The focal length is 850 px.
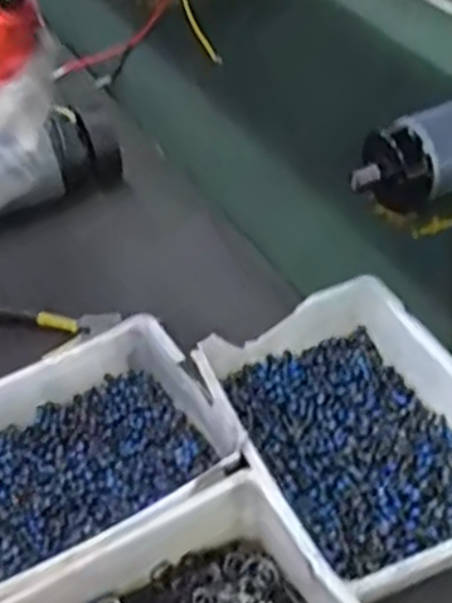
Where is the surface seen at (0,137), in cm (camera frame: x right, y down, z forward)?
(-13.9, -10.0, 52.7)

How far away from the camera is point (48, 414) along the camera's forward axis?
21.83 inches

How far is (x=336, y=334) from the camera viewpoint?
596 mm

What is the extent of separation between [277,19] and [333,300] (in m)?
0.540

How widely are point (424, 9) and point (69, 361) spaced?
27.72 inches

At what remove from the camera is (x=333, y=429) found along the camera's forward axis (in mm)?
541

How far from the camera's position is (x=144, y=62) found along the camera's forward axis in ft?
3.215

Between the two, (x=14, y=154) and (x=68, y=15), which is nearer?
(x=14, y=154)

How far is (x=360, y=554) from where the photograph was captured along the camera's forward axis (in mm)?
476

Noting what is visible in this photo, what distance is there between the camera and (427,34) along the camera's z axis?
100.9 cm

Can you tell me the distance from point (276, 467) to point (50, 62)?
28.2 cm

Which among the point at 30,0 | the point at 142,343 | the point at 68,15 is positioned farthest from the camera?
the point at 68,15

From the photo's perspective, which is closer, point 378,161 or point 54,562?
point 54,562

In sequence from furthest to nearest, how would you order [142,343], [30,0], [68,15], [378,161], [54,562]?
[68,15]
[378,161]
[142,343]
[30,0]
[54,562]

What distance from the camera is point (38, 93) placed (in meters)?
0.526

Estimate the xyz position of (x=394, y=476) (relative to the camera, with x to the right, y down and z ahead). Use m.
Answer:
(0.103, 0.107, 0.511)

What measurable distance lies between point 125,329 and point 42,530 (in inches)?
5.60

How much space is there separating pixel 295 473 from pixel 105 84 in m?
0.550

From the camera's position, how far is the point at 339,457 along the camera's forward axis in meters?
0.525

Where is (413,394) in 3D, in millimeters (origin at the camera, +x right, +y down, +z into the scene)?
(123, 61, 556)

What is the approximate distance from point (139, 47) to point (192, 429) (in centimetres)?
60.2

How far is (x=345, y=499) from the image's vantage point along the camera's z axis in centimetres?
50.6

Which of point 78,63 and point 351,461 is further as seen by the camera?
point 78,63
